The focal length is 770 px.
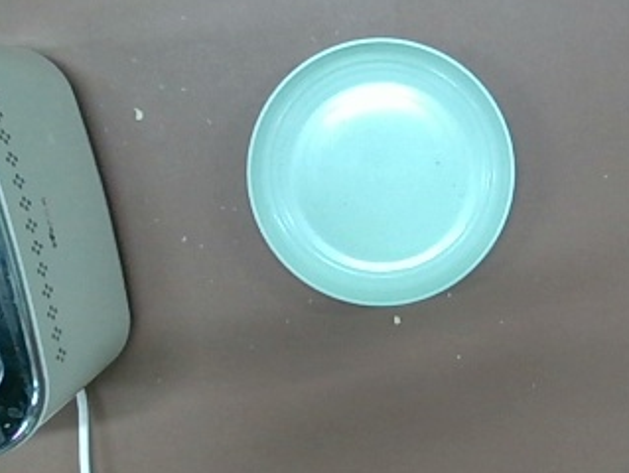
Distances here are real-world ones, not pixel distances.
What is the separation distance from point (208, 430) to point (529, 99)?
0.366 meters

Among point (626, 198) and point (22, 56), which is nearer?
point (22, 56)

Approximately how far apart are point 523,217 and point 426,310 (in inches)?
4.14

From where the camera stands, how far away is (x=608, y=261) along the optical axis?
22.96 inches

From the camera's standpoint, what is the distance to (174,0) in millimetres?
582

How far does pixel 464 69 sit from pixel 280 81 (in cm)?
13.9

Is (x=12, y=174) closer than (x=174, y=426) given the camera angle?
Yes

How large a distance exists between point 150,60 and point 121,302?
0.184m

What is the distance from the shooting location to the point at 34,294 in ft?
1.481

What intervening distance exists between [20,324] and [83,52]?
0.790 feet

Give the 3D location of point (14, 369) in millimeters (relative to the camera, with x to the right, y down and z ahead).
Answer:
(-166, 74, 443)

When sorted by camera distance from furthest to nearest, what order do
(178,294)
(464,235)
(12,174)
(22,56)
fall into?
(178,294) → (464,235) → (22,56) → (12,174)

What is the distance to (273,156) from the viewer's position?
1.897 ft

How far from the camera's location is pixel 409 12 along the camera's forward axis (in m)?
0.569

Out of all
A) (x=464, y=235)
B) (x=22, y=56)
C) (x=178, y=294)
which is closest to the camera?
(x=22, y=56)

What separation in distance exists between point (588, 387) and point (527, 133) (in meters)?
0.211

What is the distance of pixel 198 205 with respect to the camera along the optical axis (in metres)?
0.603

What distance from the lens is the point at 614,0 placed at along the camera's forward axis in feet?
1.821

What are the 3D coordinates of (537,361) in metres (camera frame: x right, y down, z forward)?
(0.179, 0.101, 0.599)

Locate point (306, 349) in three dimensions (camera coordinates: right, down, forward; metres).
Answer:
(-0.005, 0.090, 0.613)

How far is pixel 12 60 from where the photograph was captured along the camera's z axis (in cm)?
51.2

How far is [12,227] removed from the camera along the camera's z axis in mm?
444

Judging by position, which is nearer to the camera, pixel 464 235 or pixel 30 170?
pixel 30 170
